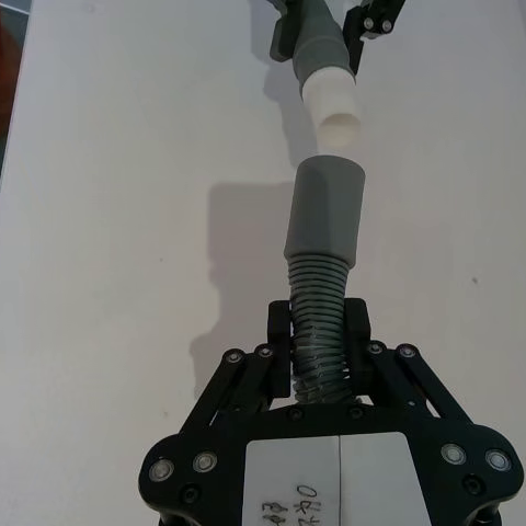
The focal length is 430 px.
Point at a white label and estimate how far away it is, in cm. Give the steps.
Pixel: (338, 482)
Edges: (244, 479), (418, 479)
Span in pixels = 418 - 244 = 174 px
Actual span: about 4.0 cm
Distance = focal length * actual span / span in pixels = 430 * 4.0 / 174 = 9.9 cm
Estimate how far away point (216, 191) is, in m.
0.249
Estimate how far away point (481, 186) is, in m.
0.372
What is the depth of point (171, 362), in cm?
20.3
